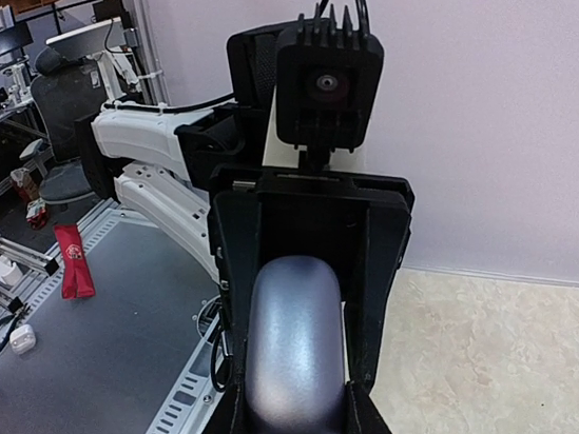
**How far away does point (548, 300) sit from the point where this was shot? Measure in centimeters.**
Estimated at 43.4 cm.

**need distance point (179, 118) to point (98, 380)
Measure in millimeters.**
About 367 mm apart.

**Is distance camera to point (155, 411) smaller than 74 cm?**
Yep

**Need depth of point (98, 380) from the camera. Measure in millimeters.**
I'd say 413 mm.

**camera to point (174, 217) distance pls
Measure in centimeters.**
Roughly 39.8 cm.

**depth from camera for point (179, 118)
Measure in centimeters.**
Depth: 32.4 cm.

